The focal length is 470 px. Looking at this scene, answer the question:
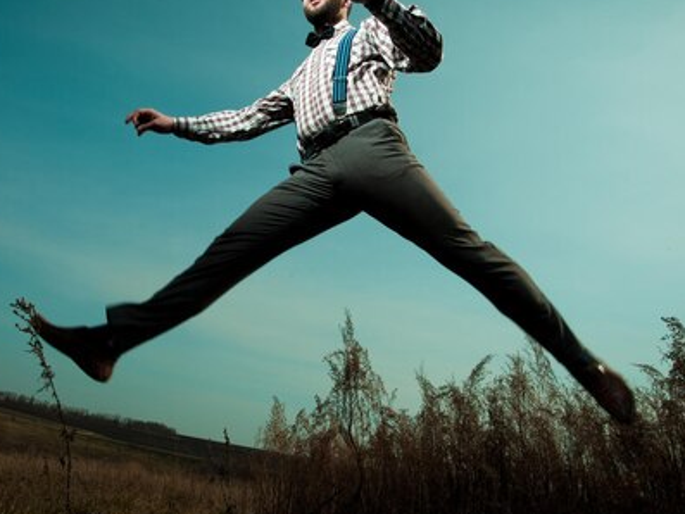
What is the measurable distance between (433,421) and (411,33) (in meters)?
2.79

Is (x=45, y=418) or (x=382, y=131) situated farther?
(x=45, y=418)

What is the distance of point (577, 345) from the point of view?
7.53ft

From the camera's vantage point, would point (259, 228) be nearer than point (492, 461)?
Yes

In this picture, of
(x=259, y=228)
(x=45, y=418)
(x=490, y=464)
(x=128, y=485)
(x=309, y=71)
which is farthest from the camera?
(x=45, y=418)

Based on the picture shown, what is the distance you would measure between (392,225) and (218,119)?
5.07 ft

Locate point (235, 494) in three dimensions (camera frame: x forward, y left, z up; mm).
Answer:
(5858, 1366, -2938)

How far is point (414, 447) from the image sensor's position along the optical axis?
355 cm

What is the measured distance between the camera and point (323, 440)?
414 cm

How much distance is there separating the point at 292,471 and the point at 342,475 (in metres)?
0.60

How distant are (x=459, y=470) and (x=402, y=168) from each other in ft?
7.24

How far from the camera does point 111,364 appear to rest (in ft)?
6.66

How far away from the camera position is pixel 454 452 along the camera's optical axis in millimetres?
3448

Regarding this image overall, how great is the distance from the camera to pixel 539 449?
3300 millimetres

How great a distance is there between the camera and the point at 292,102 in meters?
3.03

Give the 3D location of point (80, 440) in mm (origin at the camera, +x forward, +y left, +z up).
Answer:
(44368, 26033, -17980)

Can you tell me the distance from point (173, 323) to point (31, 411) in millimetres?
86005

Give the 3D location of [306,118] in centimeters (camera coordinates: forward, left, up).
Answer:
(252, 21, 77)

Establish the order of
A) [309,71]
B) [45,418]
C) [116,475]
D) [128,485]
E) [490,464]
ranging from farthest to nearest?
[45,418] > [116,475] > [128,485] > [490,464] > [309,71]

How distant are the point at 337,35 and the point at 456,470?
2.96 m

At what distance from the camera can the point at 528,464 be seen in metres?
3.20

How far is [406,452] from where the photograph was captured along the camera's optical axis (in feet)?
11.5

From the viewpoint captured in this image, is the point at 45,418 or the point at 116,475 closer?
the point at 116,475
